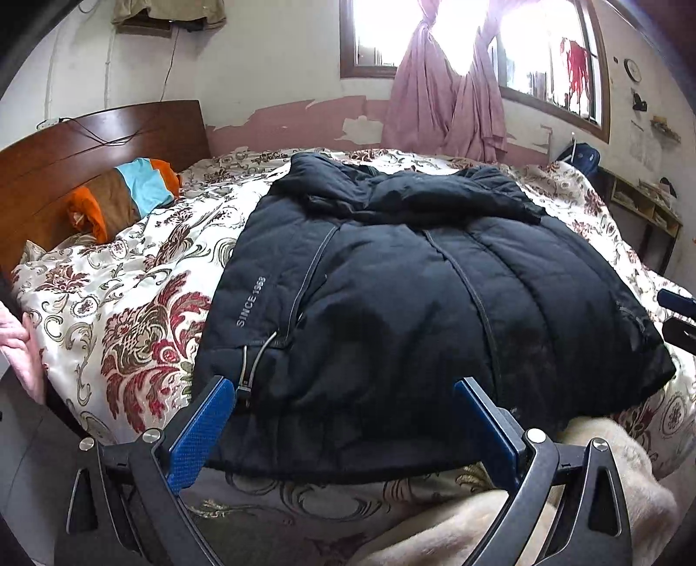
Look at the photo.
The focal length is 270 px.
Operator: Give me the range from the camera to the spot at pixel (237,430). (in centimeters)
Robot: 14.4 centimeters
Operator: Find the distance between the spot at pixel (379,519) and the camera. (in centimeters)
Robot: 15.0 centimeters
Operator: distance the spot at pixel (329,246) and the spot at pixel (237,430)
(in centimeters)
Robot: 18.1 centimeters
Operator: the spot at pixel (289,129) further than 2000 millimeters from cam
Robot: no
